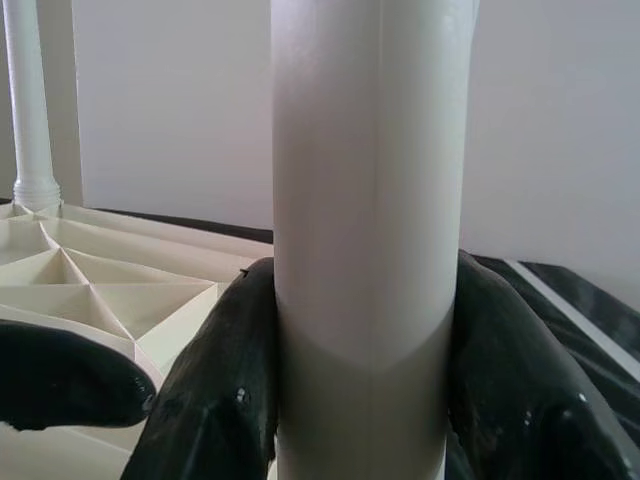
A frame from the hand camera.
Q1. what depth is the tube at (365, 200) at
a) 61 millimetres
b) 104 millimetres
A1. a) 61 millimetres

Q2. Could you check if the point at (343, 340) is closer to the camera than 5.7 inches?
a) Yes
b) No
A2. a) Yes

